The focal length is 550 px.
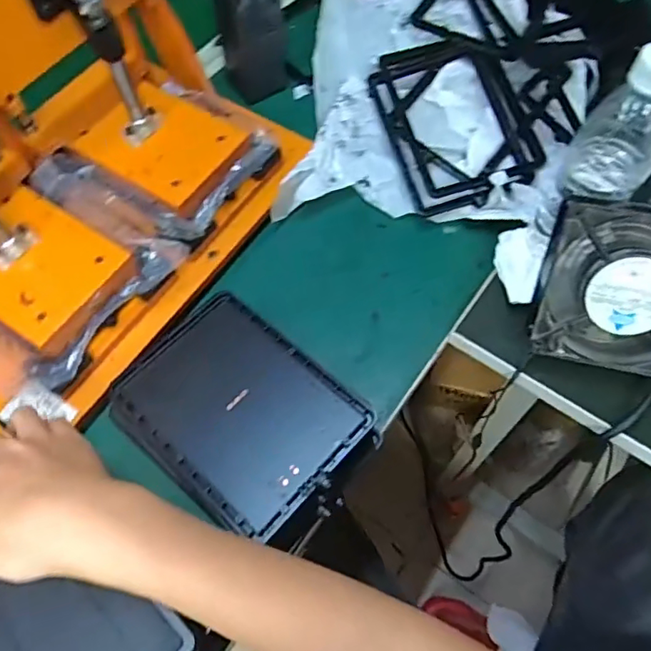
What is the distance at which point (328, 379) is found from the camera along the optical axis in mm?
401

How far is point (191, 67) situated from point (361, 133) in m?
0.181

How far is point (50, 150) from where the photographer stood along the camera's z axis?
52.4 centimetres

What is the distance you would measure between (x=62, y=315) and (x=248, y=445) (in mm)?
189

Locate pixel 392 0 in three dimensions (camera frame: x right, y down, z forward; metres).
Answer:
(0.078, -0.374, 0.638)

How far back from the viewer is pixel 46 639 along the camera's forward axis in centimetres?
34.2

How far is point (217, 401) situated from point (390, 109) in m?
0.345

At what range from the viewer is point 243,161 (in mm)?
514

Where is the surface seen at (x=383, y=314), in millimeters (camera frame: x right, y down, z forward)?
(53, -10, 505)

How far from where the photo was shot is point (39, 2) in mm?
406

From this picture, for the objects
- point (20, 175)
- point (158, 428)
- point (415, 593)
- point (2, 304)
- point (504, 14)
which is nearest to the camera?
point (158, 428)

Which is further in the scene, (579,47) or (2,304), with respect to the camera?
(579,47)

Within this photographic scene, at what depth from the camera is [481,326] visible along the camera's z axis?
1.560ft

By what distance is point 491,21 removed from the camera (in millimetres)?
555

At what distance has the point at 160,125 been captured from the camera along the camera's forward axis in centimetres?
51.7

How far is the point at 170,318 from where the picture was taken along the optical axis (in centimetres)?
48.8

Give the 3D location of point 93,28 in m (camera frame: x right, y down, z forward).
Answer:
(-0.178, -0.228, 0.425)

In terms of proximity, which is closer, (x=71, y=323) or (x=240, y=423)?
(x=240, y=423)

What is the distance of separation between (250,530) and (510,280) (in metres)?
0.300

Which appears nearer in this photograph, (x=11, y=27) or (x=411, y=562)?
(x=11, y=27)

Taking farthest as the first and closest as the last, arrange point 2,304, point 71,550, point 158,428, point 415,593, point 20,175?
1. point 415,593
2. point 20,175
3. point 2,304
4. point 158,428
5. point 71,550

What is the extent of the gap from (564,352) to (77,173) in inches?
17.84

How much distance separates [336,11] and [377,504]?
2.848 ft
